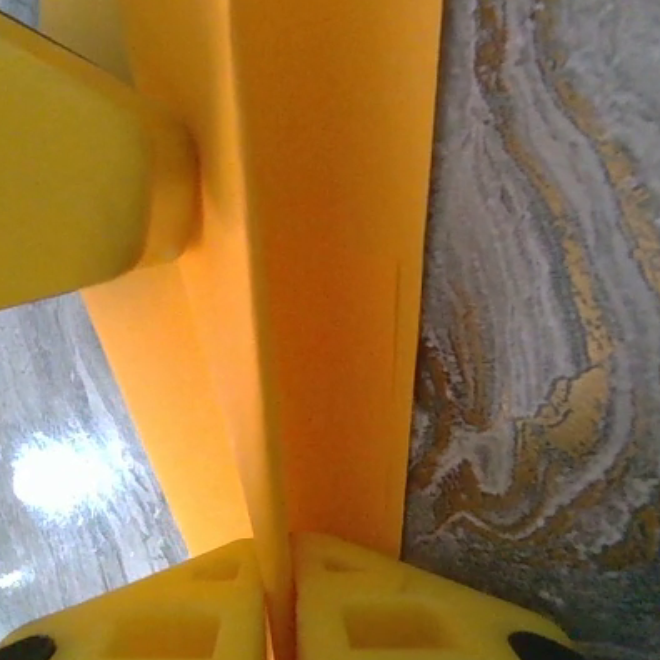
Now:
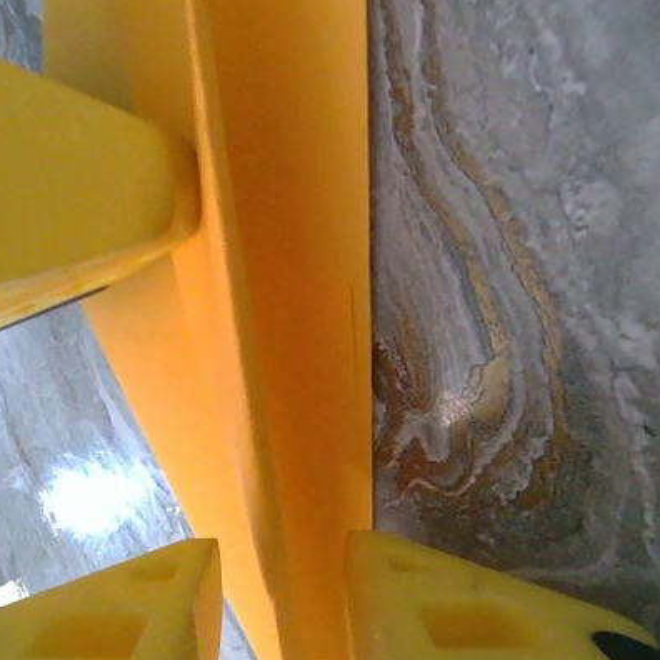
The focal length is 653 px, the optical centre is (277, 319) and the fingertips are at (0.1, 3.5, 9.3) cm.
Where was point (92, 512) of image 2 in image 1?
[59, 499]
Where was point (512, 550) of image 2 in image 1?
[587, 618]
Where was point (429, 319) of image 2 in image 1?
[500, 313]
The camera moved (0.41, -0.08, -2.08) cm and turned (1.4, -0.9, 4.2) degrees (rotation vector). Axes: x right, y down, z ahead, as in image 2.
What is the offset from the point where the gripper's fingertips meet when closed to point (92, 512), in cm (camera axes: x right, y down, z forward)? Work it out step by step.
Same point in image 1: (59, 499)
Lens distortion: small
Corrected for the turn = (59, 499) rotated by (-1.4, 0.9, -4.2) degrees = (83, 531)
Disparity in y = 531 − 512 = 19 px
Pixels from centre = 531 − 319 = 212 px
Depth = (focal length × move down − pixels from centre × move ahead) / disparity = (653 × (-0.08) − 212 × (-2.08)) / 19 = (-52.24 − (-440.96)) / 19 = 388.72 / 19 = 20.5 cm
Right of the camera = (x − centre x) × depth / focal length = (92 − 277) × 20.5 / 653 = -5.8 cm
Down from the camera = (y − centre y) × depth / focal length = (512 − 319) × 20.5 / 653 = 6.1 cm
Offset = (right, down, depth) − fingertips = (-5.8, 6.1, 20.5) − (0.1, 3.5, 9.3) = (-5.9, 2.6, 11.2) cm
If I closed now, would that point be between the fingertips? no
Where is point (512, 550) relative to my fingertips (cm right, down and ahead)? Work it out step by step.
Same point in image 1: (587, 618)
Lens distortion: small
Corrected for the turn = (587, 618) rotated by (-1.4, 0.9, -4.2) degrees = (625, 616)
Disparity in x = 625 − 512 = 113 px
Pixels from centre = 625 − 277 = 348 px
Depth = (focal length × move right − pixels from centre × move ahead) / disparity = (653 × 0.41 − 348 × (-2.08)) / 113 = (267.73 − (-723.84)) / 113 = 991.57 / 113 = 8.8 cm
Right of the camera = (x − centre x) × depth / focal length = (512 − 277) × 8.8 / 653 = 3.2 cm
Down from the camera = (y − centre y) × depth / focal length = (550 − 319) × 8.8 / 653 = 3.1 cm
Offset = (right, down, depth) − fingertips = (3.2, 3.1, 8.8) − (0.1, 3.5, 9.3) = (3.1, -0.4, -0.5) cm
If I closed now, would that point be between the fingertips? maybe
